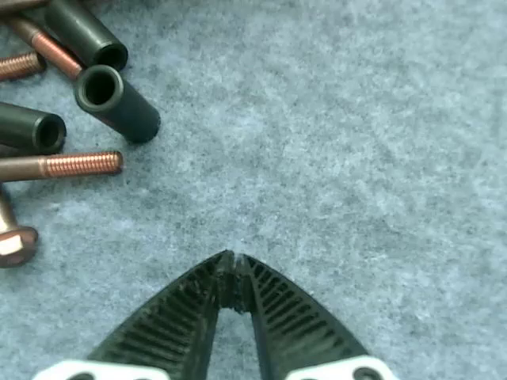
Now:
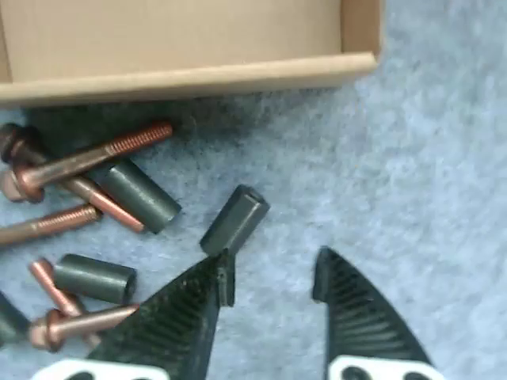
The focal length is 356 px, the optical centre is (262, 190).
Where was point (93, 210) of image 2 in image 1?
[34, 57]
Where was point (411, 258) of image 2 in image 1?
[389, 104]
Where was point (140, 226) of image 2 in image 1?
[78, 70]
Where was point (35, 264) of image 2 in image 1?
out of view
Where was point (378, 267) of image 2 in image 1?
[350, 116]
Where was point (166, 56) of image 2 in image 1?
out of view
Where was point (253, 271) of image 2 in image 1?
[201, 128]
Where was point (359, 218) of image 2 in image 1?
[323, 60]
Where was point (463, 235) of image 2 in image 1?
[448, 75]
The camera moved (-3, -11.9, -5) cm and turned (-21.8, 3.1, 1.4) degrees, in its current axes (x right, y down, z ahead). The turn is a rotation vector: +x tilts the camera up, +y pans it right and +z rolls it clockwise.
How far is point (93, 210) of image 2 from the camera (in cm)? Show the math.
In image 1: (34, 57)
Lens distortion: small
Without the rotation = (34, 57) rotated by (21.8, -3.1, -1.4) degrees = (-68, -137)
Parallax in y = -137 − 210 = -347 px
Pixels from centre = -137 − 190 = -327 px
Depth = (focal length × move down − pixels from centre × move ahead) ÷ parallax = (356 × (-11.9) − (-327) × (-5)) ÷ (-347) = (-4236.4 − 1635) ÷ (-347) = -5871.4 ÷ (-347) = 16.9 cm
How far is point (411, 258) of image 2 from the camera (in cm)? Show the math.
In image 1: (389, 104)
Lens distortion: small
Without the rotation = (389, 104) rotated by (21.8, -3.1, -1.4) degrees = (385, -63)
Parallax in y = -63 − 258 = -321 px
Pixels from centre = -63 − 190 = -253 px
Depth = (focal length × move down − pixels from centre × move ahead) ÷ parallax = (356 × (-11.9) − (-253) × (-5)) ÷ (-321) = (-4236.4 − 1265) ÷ (-321) = -5501.4 ÷ (-321) = 17.1 cm
